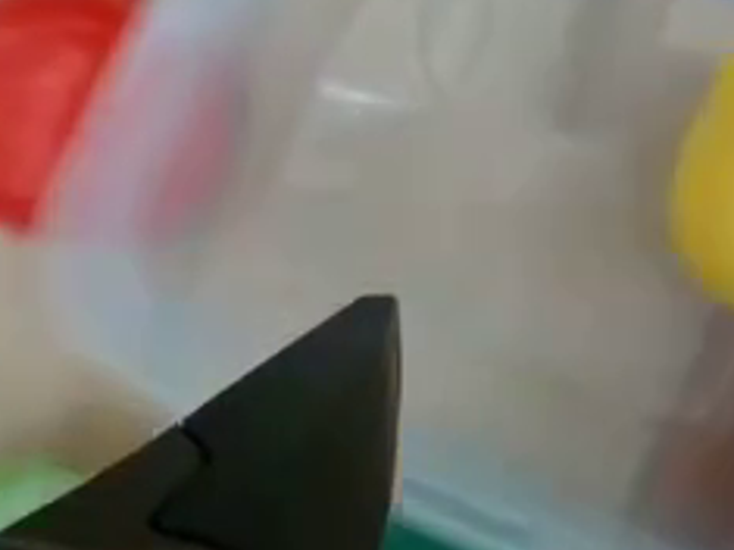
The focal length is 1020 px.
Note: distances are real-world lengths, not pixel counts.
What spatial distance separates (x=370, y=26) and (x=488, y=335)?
0.256 feet

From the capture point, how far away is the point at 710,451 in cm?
24.0

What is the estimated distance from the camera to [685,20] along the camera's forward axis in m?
0.235

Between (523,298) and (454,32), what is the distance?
65 mm

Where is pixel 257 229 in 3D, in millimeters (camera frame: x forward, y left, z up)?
(243, 24, 11)

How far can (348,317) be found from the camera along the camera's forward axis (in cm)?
10.5

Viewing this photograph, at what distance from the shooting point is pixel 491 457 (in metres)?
0.248

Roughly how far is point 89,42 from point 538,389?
12.6cm

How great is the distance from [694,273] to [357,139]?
8.4 centimetres

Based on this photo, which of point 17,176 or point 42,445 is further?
point 42,445

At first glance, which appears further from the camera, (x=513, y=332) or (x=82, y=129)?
(x=513, y=332)

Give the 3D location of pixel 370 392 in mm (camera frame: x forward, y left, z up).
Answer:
(91, -1, -10)

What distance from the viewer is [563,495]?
0.249 meters

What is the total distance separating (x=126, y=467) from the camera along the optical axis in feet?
0.245

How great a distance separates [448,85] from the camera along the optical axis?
9.39 inches

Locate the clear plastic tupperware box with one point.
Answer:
(616, 139)

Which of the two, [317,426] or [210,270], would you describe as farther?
[210,270]

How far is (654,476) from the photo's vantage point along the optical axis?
245 mm
